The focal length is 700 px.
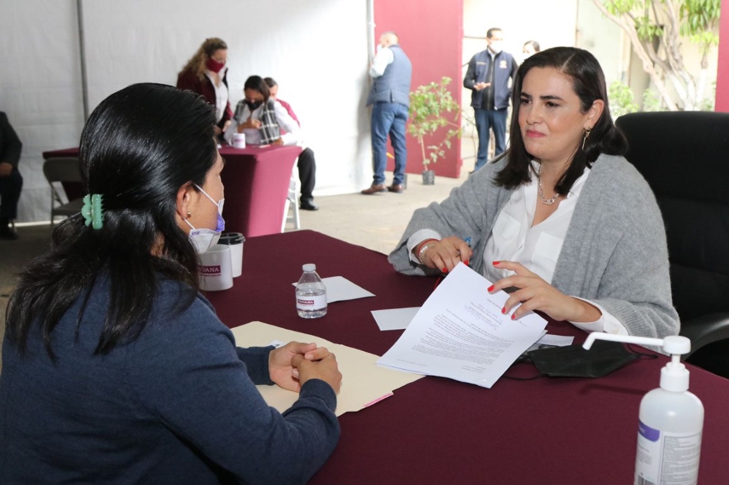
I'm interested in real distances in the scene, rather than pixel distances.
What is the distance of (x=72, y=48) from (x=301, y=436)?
6242mm

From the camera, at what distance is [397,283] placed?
1.72 meters

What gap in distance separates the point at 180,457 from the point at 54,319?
23 cm

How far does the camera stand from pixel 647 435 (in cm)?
72

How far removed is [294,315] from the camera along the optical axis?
59.0 inches

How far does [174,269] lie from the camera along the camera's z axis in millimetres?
892

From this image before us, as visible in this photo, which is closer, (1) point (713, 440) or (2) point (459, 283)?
(1) point (713, 440)

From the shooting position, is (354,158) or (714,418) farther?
(354,158)

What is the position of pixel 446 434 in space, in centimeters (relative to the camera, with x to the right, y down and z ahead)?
(11, 27, 98)

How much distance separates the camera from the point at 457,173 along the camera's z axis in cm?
889

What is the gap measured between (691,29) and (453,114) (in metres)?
2.85

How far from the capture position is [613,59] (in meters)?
10.0

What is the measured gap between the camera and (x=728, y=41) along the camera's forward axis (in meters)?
5.94

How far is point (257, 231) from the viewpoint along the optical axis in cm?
474

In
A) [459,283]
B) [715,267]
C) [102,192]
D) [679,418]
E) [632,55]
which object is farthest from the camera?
[632,55]

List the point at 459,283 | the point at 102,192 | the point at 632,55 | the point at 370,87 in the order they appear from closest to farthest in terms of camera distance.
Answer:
the point at 102,192 < the point at 459,283 < the point at 370,87 < the point at 632,55

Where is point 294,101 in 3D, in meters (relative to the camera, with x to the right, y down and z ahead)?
(-0.73, -1.46, 7.33)

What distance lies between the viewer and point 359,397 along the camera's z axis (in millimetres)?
1090

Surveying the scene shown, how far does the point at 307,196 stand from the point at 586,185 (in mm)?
5470

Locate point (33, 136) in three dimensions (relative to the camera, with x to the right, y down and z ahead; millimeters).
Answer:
(-2930, -941, 6219)

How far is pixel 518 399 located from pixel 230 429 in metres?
0.48

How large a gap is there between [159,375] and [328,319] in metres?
0.69

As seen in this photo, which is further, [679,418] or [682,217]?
[682,217]
